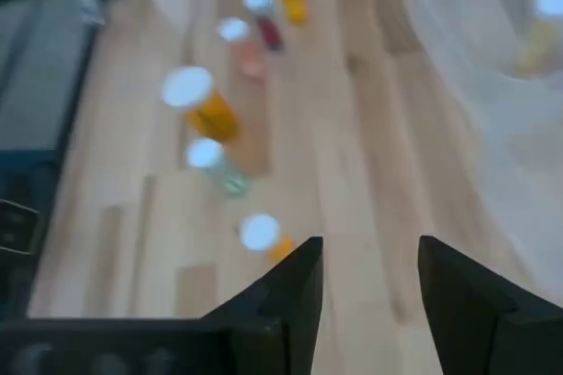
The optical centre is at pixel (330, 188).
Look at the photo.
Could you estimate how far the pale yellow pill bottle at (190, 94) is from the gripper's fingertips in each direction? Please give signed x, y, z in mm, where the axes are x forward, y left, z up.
(183, 133, 101)
